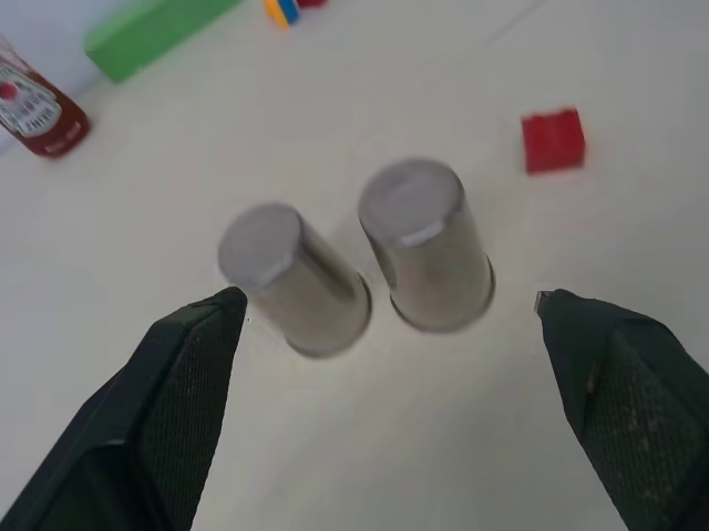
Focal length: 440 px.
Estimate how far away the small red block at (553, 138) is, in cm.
24.4
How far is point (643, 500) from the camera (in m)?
0.066
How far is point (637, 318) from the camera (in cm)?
7.5
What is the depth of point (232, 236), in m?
0.199
